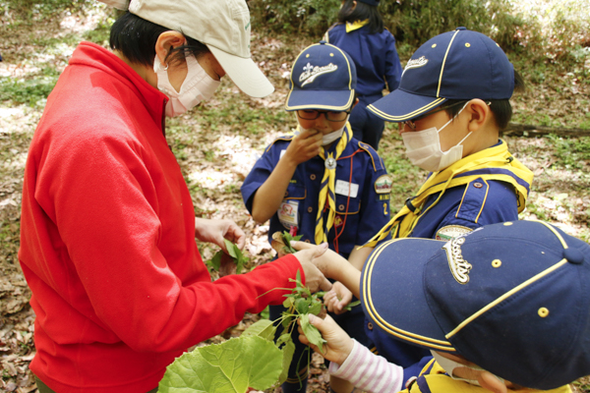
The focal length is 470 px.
How far away does the navy blue scout uniform shirt at (447, 227) sit from the point where this was shot (centimetres)? Number only.
69
Hey, how wide's the boy wearing glasses at (452, 148) (centimetres)? Number only.
28
which is deeper the white face mask at (457, 364) or the white face mask on boy at (432, 148)
white face mask on boy
Report the longest visible dimension of the blue baseball cap at (448, 76). Report lengths in centimetres. Number only.
23
What's the distance from my viewpoint to the boy wearing glasses at (452, 148) (centimetres)? Number only.
77
